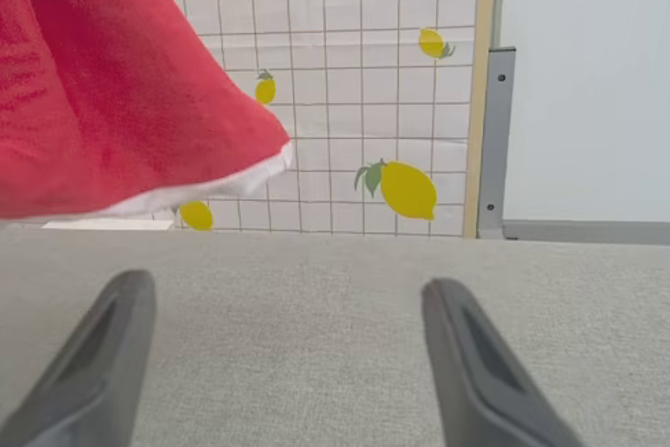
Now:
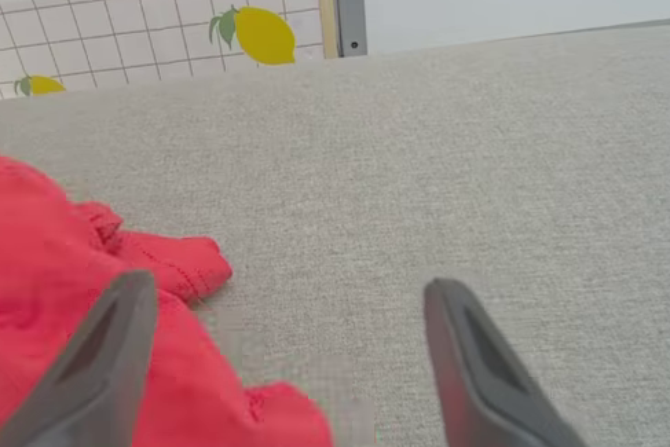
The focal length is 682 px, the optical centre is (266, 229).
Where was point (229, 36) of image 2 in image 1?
[373, 185]
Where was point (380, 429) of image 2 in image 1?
out of view
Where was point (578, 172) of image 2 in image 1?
out of view
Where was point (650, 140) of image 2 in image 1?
out of view
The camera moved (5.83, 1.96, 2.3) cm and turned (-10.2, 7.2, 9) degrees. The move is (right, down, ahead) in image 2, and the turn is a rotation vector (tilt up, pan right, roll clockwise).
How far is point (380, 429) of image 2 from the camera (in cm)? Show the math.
In image 1: out of view, so can't triangulate
Depth by eye: about 21.8 cm
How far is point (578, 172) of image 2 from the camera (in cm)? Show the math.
In image 1: out of view, so can't triangulate
Depth by eye: about 31.3 cm
